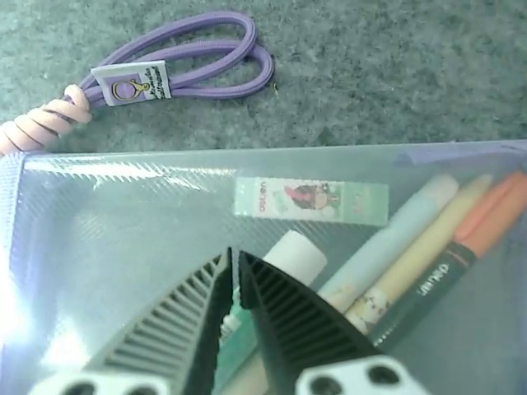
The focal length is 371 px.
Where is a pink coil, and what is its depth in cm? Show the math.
Location: (42, 124)
Edges: (33, 108), (53, 143)
Size in pixels = √((53 − 33)² + (143 − 108)²) = 40 px
Physical size ≈ 1.6 cm
Distance from the camera = focal length × physical size / size in pixels = 371 × 1.6 / 40 = 14.8 cm
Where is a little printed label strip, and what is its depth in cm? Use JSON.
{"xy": [310, 200], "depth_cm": 16.0}
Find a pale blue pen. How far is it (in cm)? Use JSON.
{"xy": [396, 239], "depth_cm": 14.5}
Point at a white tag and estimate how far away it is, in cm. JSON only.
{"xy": [133, 82], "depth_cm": 16.8}
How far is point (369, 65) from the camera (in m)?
0.182
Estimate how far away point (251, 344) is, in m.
0.124
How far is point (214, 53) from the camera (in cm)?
18.4
